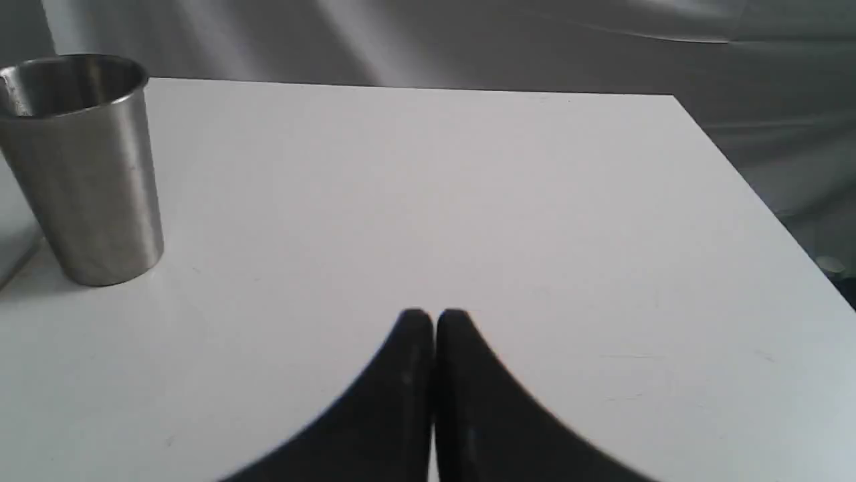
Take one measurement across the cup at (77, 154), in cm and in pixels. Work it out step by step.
Physical size ~ 13.6 cm
Edges: (68, 55), (90, 286)
Size in pixels = sqrt((90 - 68)**2 + (286 - 55)**2) = 232 px
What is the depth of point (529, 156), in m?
0.566
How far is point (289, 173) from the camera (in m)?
0.500
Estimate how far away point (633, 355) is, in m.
0.362
